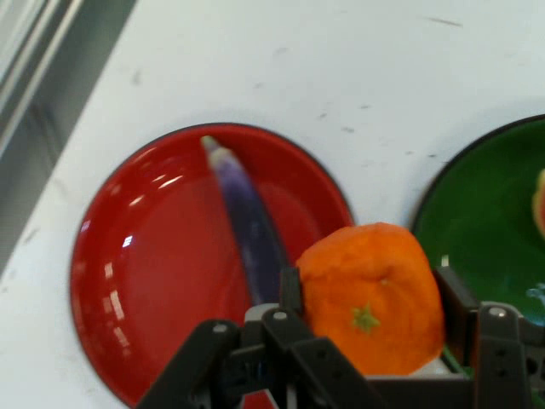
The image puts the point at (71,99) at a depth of 73.0 cm.
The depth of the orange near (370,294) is 16.4 cm.
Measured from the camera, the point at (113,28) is 66.5 cm away.
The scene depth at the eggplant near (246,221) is 40.8 cm.
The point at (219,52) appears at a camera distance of 49.4 cm.
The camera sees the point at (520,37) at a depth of 42.6 cm.
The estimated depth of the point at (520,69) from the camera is 41.9 cm.
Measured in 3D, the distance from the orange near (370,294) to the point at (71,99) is 67.1 cm.
